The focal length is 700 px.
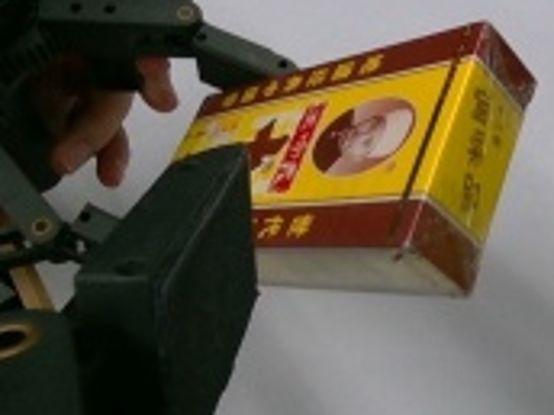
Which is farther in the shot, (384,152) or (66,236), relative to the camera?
(66,236)

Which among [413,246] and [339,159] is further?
[339,159]

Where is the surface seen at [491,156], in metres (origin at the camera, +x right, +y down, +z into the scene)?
(0.048, -0.012, 0.153)

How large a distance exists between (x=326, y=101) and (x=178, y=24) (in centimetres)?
6.6

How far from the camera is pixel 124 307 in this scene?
7.0cm

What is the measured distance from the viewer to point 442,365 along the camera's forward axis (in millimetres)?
284

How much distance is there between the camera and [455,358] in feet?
0.930

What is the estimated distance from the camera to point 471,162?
149 mm

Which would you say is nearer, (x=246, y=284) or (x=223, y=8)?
(x=246, y=284)

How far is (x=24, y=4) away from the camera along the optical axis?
22.8 centimetres

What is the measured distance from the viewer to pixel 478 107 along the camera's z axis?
150 mm

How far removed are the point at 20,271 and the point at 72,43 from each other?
171mm

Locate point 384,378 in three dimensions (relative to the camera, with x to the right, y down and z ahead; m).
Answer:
(0.045, 0.069, 0.288)

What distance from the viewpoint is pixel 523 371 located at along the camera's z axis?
0.895ft

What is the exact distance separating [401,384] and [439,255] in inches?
6.19

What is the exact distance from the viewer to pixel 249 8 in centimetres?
42.5

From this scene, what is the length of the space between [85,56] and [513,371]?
20.1 cm

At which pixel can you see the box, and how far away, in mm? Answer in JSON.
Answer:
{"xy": [362, 172], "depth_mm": 158}
